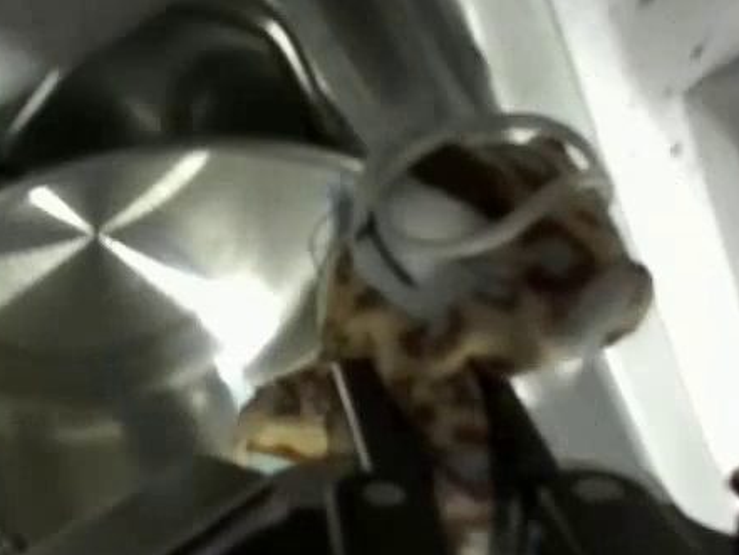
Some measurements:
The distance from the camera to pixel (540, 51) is 202 millimetres.
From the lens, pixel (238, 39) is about 190 millimetres away.
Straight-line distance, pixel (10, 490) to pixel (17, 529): 10 millimetres.
